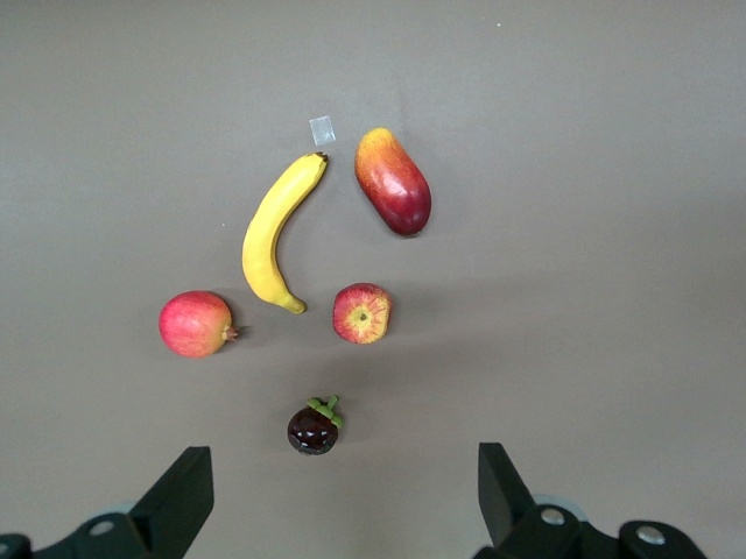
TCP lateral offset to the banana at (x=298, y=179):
left: 7.6 cm
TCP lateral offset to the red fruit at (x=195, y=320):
left: 19.1 cm
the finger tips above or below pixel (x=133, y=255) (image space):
below
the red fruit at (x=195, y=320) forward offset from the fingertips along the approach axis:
33.5 cm
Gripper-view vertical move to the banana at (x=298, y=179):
up
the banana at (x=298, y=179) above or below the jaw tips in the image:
above
